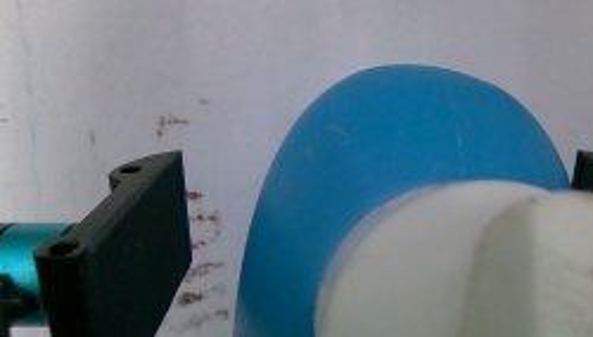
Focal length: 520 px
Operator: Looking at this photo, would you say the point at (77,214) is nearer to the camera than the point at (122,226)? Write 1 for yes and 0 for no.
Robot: 0
